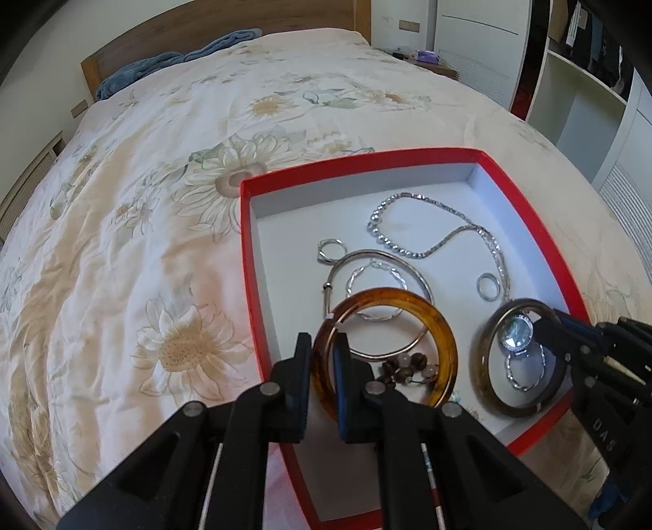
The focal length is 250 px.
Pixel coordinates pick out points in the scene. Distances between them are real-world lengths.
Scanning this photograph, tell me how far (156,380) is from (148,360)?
16mm

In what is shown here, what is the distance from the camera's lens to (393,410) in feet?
0.213

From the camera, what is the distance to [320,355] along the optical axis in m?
0.117

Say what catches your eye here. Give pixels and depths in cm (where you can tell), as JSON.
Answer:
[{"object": "cream floral cover", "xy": [162, 203], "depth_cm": 19.7}, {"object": "silver bangle", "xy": [412, 268]}, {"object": "red box", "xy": [244, 228], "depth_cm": 13.2}, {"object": "amber bangle", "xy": [441, 326]}, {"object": "silver chain", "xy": [440, 241]}]

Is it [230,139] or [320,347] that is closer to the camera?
[320,347]

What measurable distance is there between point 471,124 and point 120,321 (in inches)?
18.35

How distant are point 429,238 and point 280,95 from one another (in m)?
0.359

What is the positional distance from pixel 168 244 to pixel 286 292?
108 mm

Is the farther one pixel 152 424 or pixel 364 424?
pixel 152 424

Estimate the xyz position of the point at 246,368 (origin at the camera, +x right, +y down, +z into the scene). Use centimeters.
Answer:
(-4.4, 5.4, 13.4)

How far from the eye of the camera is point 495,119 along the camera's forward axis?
291 millimetres

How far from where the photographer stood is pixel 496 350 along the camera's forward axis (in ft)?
0.413

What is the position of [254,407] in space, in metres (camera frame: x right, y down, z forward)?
(-0.020, 0.040, 0.066)

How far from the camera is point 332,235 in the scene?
0.556 feet

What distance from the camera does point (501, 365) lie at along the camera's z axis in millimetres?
120

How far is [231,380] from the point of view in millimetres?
130

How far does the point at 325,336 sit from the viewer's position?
0.118 meters

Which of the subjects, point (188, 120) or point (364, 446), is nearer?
point (364, 446)
